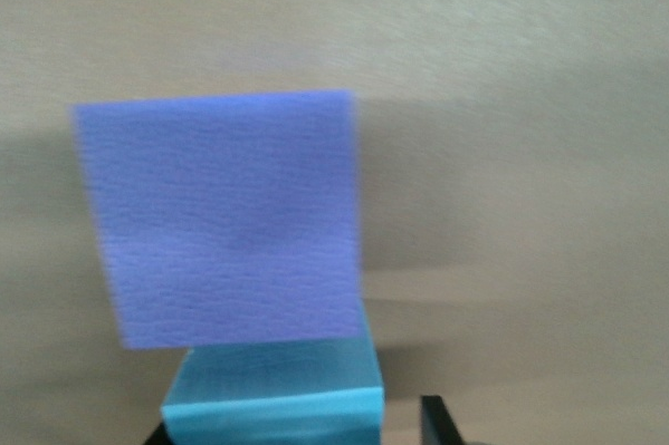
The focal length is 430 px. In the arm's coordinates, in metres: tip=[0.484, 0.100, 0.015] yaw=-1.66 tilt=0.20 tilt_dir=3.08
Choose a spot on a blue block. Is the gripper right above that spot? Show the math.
Blue block: pixel (274, 425)
Where the gripper would land: (311, 412)
Error right in the picture ~ -0.008 m
Error up in the picture ~ 0.028 m, ignoring height (the point only appears below the landing spot because of the viewpoint)
Picture right, in the arm's axes = (cos(yaw), sin(yaw)) = (cos(-1.66), sin(-1.66)) = (-0.089, -0.996)
Picture up, in the arm's axes = (-sin(yaw), cos(yaw)) = (0.996, -0.089)
Move = error right * picture right + error up * picture up = -0.008 * (-0.089, -0.996) + 0.028 * (0.996, -0.089) = (0.029, 0.005) m
Target = tip + move = (0.484, 0.100) + (0.029, 0.005) = (0.513, 0.105) m
Distance to move = sqrt(0.029**2 + 0.005**2) = 0.029 m
Lined up (within 0.02 m)? 0.029 >= 0.02, so no
